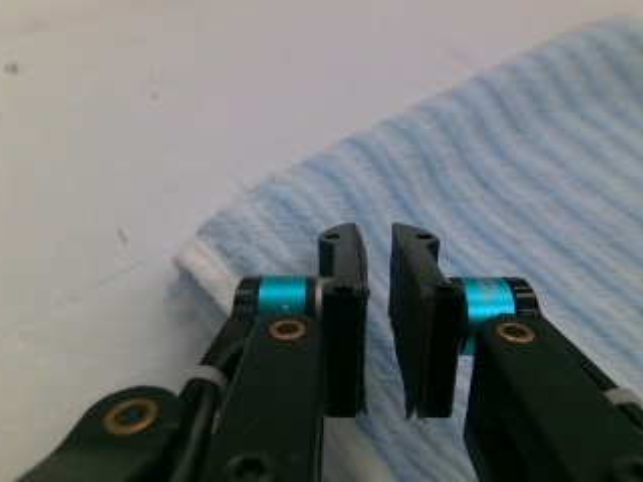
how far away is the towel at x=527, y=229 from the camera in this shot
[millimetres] 157 mm
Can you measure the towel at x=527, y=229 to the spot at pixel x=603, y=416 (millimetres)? 116 mm
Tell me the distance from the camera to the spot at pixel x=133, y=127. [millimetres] 164 mm
